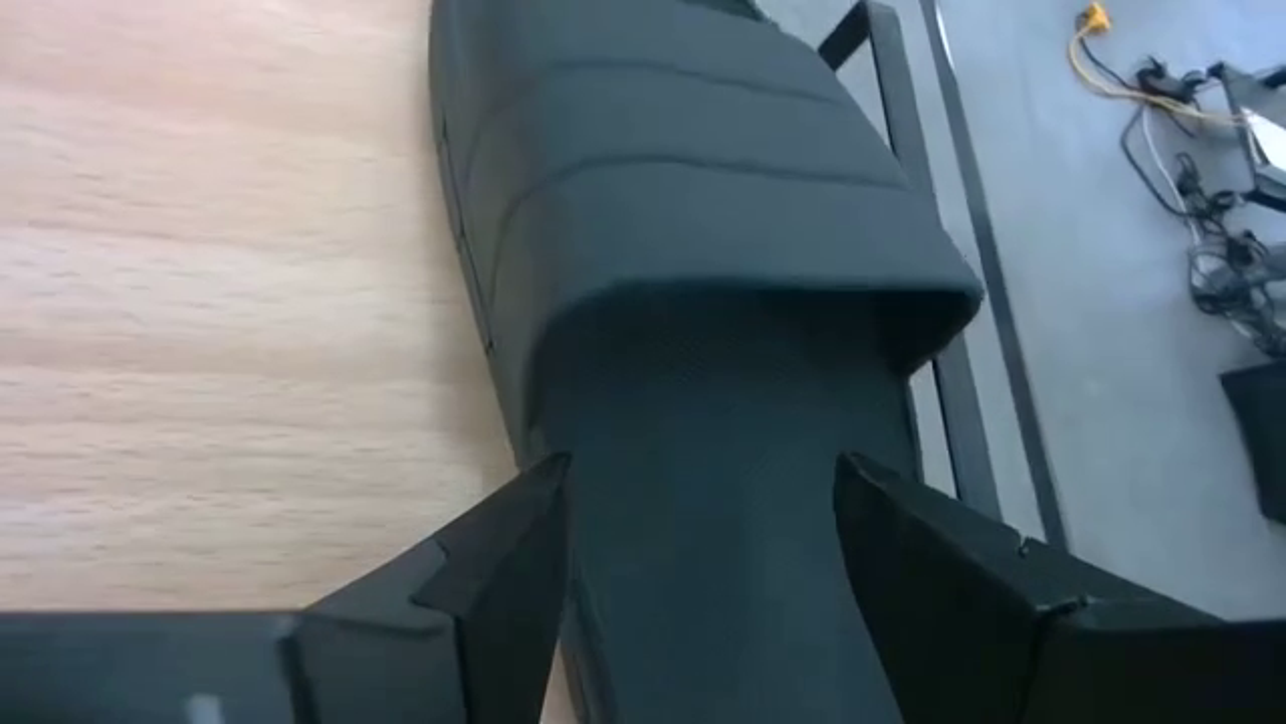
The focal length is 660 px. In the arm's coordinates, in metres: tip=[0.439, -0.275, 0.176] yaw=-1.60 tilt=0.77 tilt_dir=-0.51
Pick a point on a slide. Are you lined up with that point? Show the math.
Slide: at (704, 264)
Going straight down, the gripper lands at: (628, 498)
Error right in the picture ≈ -0.008 m, ignoring height (the point only appears right of the landing spot because of the viewpoint)
Error up in the picture ≈ 0.032 m
Picture right, in the arm's axes = (cos(yaw), sin(yaw)) = (cos(-1.60), sin(-1.60)) = (-0.029, -1.000)
Picture up, in the arm's axes = (-sin(yaw), cos(yaw)) = (1.000, -0.029)
Move = error right × picture right + error up × picture up = -0.008 × (-0.029, -1.000) + 0.032 × (1.000, -0.029) = (0.032, 0.007) m
New position = tip + move = (0.439, -0.275) + (0.032, 0.007) = (0.471, -0.268) m
Length of the move = √(0.032² + 0.007²) = 0.033 m
Lined up (within 0.02 m)? 0.033 ≥ 0.02, so no
